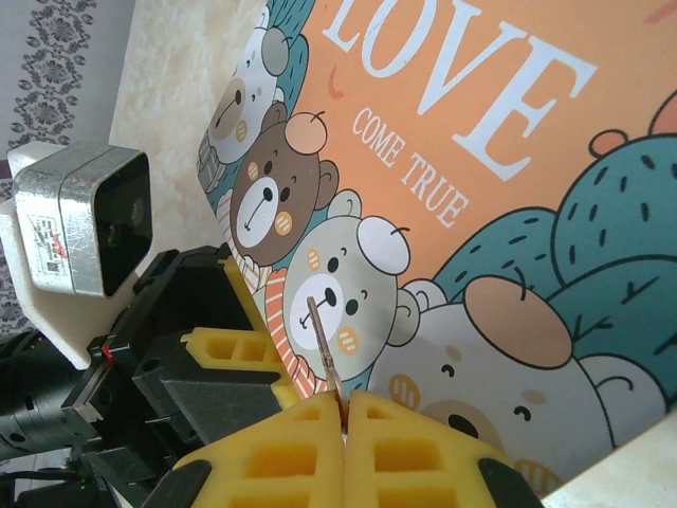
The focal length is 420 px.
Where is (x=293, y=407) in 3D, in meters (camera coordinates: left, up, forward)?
(0.009, -0.030, 0.082)

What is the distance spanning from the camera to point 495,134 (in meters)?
0.081

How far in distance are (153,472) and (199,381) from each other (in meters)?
0.048

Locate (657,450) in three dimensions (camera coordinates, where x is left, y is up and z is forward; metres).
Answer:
(-0.090, -0.054, 0.116)

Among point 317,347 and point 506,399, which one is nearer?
point 506,399

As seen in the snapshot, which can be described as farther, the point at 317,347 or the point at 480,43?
the point at 317,347

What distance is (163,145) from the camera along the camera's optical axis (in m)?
0.426

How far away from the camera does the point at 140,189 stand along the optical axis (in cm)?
15.0

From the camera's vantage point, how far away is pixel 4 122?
567 mm

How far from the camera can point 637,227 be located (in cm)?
6.3

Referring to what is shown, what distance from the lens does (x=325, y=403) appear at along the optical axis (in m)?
0.084

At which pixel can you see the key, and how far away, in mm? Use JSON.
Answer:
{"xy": [323, 350], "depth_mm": 108}

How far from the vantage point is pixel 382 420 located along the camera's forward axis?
0.250ft

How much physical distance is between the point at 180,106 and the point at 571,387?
42.5cm

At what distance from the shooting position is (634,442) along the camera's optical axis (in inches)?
4.74

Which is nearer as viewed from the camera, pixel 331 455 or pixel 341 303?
pixel 331 455

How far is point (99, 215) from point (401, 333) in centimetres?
9.6

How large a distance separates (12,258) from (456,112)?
135 millimetres
